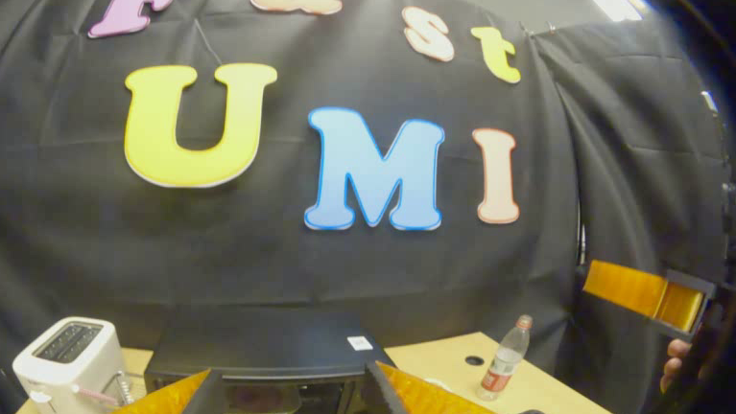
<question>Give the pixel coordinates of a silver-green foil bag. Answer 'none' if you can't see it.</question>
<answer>none</answer>
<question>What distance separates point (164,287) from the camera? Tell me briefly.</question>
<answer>About 21.8 inches.</answer>
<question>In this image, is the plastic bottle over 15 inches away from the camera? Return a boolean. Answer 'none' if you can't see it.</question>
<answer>True</answer>
